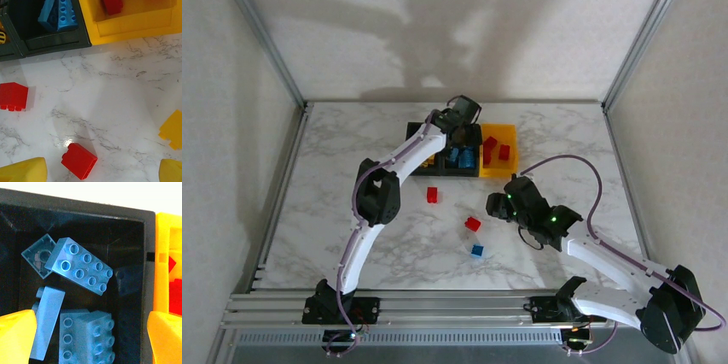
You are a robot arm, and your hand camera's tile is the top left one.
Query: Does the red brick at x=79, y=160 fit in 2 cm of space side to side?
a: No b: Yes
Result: a
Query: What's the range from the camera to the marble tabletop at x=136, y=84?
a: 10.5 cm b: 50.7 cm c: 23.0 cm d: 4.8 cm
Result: c
